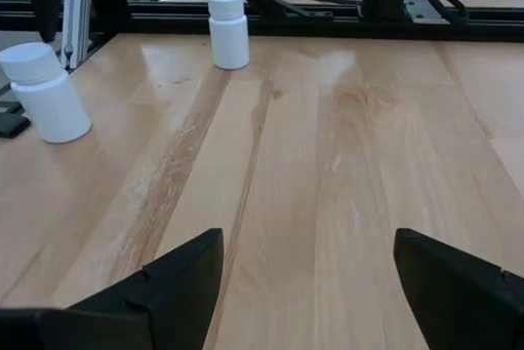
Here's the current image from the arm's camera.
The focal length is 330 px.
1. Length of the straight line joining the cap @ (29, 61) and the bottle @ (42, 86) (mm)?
19 millimeters
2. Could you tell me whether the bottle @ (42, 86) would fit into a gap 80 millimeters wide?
Yes
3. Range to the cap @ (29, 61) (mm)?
234 millimeters
